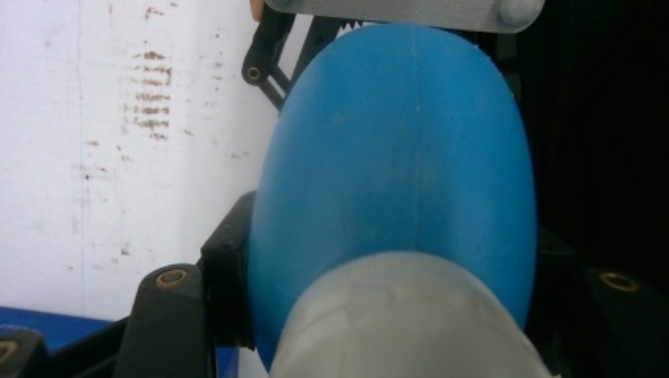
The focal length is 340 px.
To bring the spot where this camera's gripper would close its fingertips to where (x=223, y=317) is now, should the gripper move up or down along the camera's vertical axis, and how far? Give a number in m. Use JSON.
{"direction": "down", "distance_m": 0.022}

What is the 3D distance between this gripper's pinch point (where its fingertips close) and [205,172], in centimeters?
22.9

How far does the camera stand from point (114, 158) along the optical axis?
30.3 centimetres

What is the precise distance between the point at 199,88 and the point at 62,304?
25.7cm

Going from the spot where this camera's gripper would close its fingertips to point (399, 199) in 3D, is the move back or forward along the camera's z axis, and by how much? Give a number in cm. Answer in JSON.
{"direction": "back", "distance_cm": 5.2}

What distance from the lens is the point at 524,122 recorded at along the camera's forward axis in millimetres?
373

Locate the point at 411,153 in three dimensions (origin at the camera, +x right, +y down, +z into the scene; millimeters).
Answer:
(14, -6, 62)

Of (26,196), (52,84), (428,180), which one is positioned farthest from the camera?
(26,196)

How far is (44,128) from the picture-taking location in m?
0.299

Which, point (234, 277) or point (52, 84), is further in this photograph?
point (52, 84)

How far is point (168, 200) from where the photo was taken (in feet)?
1.021

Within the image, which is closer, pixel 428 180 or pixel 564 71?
pixel 428 180

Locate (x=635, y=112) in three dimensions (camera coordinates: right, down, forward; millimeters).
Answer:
(286, -73, 324)

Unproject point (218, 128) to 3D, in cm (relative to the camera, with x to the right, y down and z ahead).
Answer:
(-10.1, -5.3, 29.6)

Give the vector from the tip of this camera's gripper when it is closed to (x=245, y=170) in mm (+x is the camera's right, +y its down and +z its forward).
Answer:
(-89, -24, 190)

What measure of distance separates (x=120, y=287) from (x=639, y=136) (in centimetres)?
51.8

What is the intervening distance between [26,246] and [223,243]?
14.46 inches

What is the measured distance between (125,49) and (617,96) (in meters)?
0.455

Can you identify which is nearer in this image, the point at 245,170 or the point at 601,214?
the point at 245,170

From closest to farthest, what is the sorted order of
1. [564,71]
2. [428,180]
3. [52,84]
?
[428,180]
[52,84]
[564,71]

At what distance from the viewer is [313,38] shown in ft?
0.417

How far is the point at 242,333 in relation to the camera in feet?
0.261

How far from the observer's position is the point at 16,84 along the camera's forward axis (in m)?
0.291

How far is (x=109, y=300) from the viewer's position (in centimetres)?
33.4

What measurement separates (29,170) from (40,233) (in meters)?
0.060

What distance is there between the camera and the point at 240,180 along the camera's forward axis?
0.306 meters

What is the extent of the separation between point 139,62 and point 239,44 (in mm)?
86
